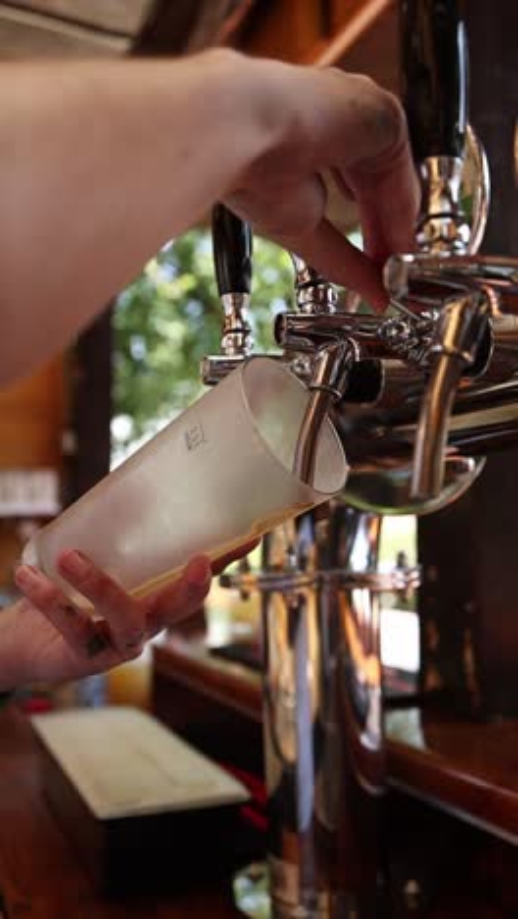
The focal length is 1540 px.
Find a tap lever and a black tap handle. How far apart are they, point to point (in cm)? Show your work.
Tap lever: at (230, 291), depth ≈ 97.2 cm
Black tap handle: at (230, 252), depth ≈ 97.0 cm
Difference across the image ≈ 2.4 cm
Depth difference = 97.2 - 97.0 = 0.2 cm
Straight-line distance = sqrt(difference across the image^2 + depth difference^2) = sqrt(2.4^2 + 0.2^2) = 2.4 cm
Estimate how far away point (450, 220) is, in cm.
69.6
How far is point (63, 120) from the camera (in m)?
0.64
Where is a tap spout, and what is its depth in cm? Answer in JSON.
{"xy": [322, 401], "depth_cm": 79.4}
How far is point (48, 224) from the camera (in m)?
0.64
